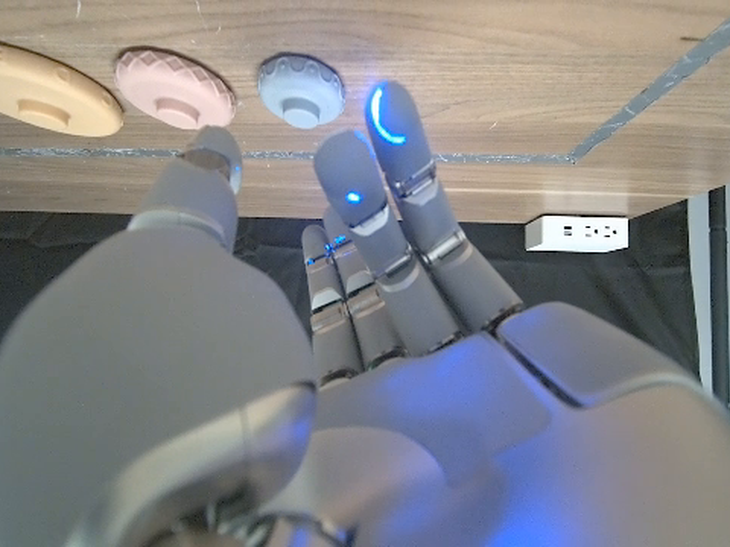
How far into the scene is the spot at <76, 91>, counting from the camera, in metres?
Approx. 0.254 metres.
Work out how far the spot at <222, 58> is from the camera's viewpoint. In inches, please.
Approx. 9.1 inches.
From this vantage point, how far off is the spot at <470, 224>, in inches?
Approx. 24.3 inches.
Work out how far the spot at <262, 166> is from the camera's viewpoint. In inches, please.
Approx. 16.0 inches.
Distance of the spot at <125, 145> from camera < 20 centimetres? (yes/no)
No.
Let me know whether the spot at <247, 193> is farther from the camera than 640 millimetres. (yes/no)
No.
